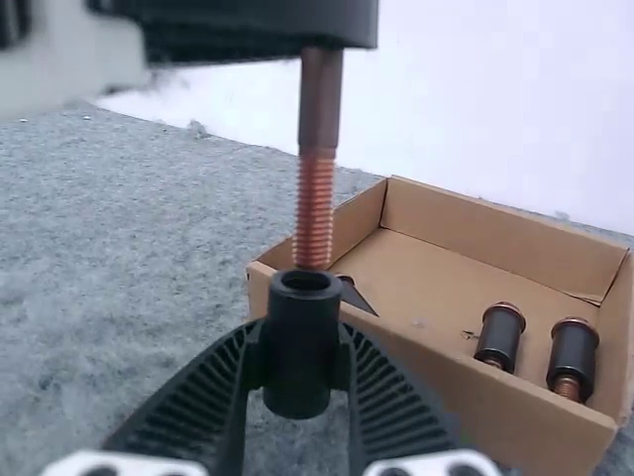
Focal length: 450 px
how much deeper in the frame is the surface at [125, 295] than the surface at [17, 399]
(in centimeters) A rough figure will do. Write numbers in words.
seven centimetres
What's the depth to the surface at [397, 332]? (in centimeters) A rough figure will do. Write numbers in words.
seventeen centimetres
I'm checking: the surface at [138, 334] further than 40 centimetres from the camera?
no
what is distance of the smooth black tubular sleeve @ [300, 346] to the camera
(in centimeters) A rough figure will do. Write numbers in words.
eleven centimetres
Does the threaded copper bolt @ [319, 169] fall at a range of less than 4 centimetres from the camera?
no
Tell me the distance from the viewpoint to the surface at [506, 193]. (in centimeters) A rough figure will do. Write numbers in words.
forty-one centimetres
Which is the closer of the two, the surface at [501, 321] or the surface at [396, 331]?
the surface at [396, 331]
